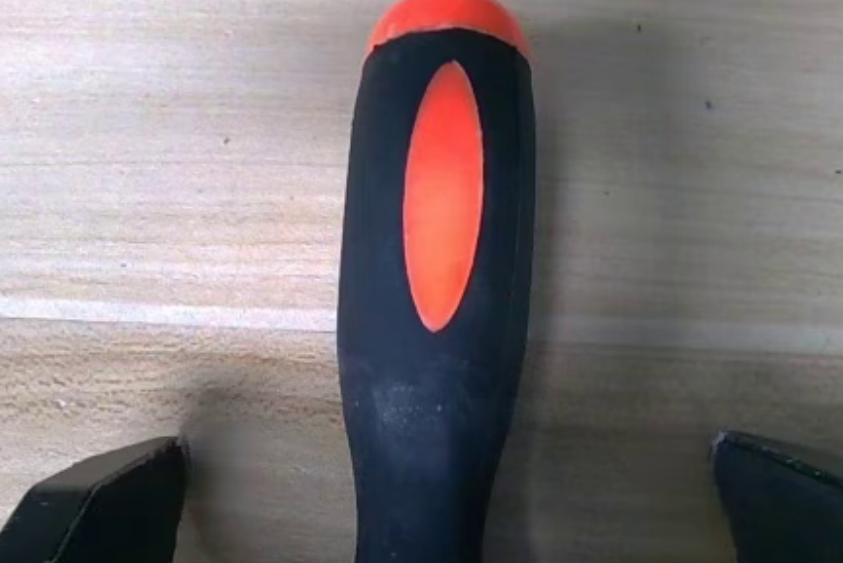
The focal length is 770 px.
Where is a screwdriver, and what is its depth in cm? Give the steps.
Location: (431, 351)
Edges: (343, 417), (508, 428)
Size in pixels = √((508 - 343)² + (428 - 417)²) = 165 px
True size ≈ 2.0 cm
Depth = focal length × true size / size in pixels = 770 × 2.0 / 165 = 9.3 cm
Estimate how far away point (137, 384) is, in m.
0.107
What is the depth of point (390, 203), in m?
0.091
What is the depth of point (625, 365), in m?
0.104
